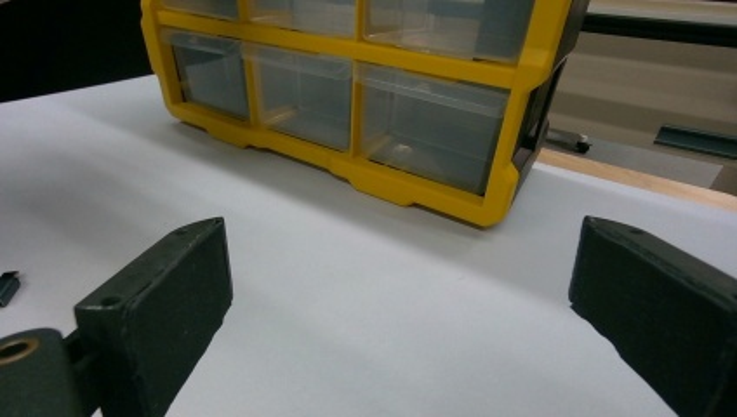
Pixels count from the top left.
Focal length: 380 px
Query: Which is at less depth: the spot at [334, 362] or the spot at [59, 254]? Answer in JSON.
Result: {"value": "spot at [334, 362]"}
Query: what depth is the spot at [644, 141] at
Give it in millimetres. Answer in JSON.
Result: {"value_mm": 1222}
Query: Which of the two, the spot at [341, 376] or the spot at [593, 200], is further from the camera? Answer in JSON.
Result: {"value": "spot at [593, 200]"}
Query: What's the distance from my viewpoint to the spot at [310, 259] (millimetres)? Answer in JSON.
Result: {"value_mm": 253}
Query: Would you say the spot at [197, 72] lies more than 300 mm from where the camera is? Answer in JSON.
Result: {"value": true}
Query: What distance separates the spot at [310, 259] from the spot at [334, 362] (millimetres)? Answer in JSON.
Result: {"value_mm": 80}
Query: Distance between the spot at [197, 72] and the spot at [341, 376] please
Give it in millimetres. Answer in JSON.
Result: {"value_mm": 354}
